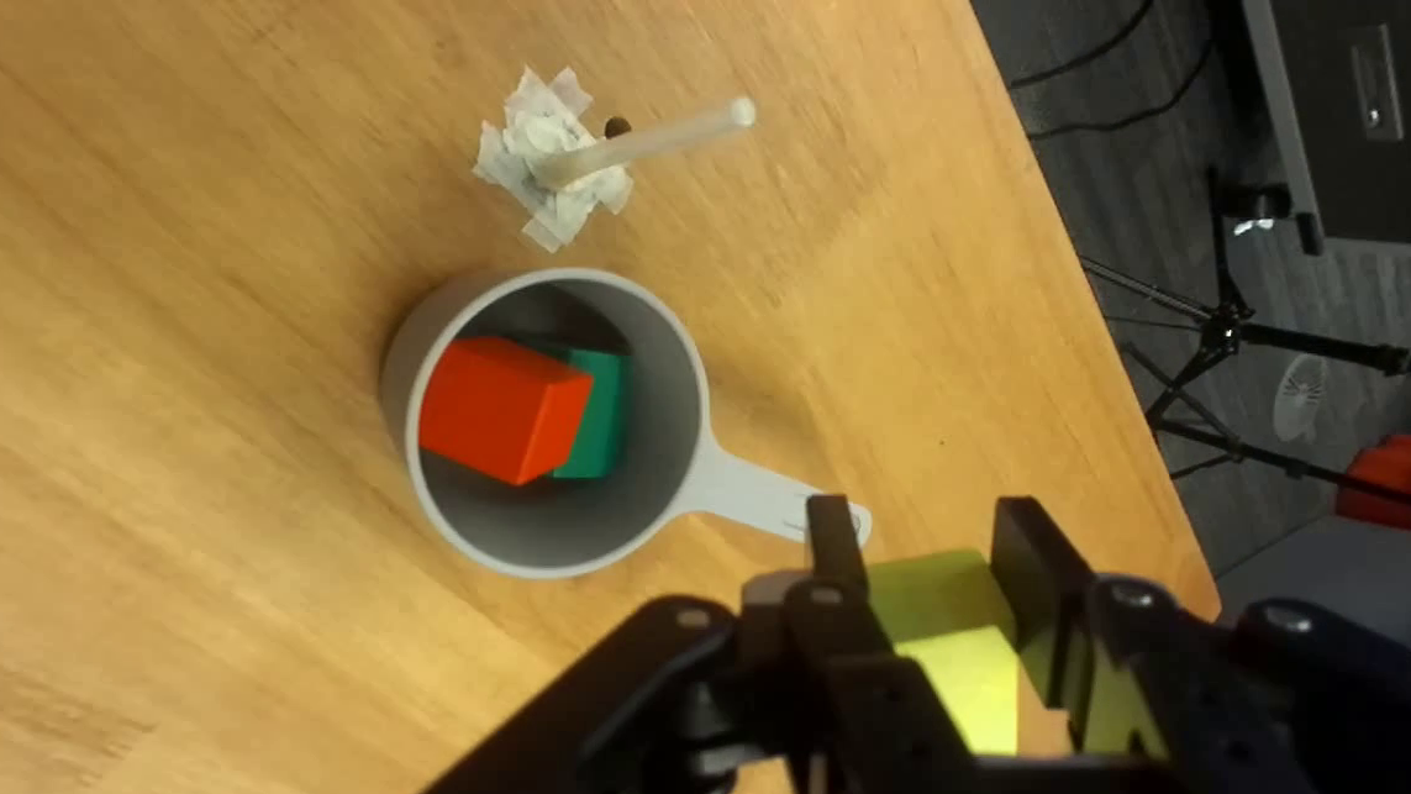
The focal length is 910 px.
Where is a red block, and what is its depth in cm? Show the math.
Location: (504, 393)
Edges: (479, 471), (525, 348)
Apparent span = sqrt((525 - 479)**2 + (471 - 348)**2) = 131 px
Real span ~ 3.5 cm
Depth = focal length * real span / apparent span = 910 * 3.5 / 131 = 24.3 cm
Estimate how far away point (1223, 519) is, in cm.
212.7
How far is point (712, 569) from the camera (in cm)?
36.2
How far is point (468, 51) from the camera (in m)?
0.260
